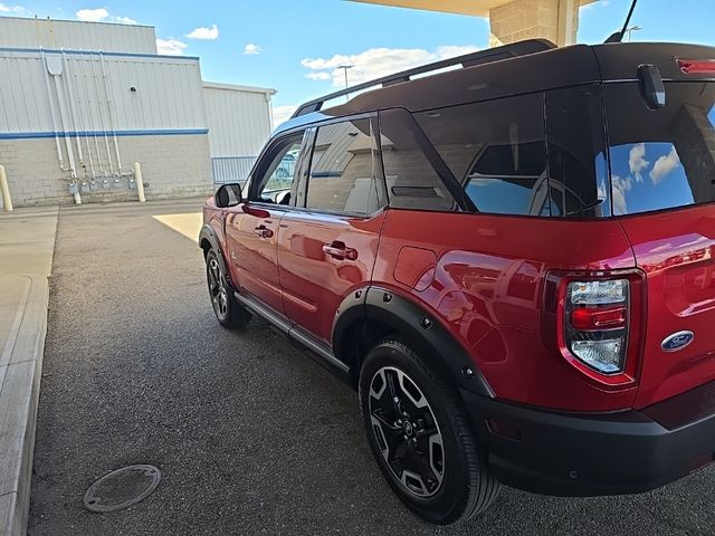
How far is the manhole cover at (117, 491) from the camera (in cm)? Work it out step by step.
Opposite edges: (83, 504), (161, 472)
Actual span ≈ 42.5 cm
Apparent span = √((161 - 83)² + (504 - 472)²) = 84 px
Focal length ≈ 500 px
Depth = focal length × actual span / apparent span = 500 × 42.5 / 84 = 253.0 cm
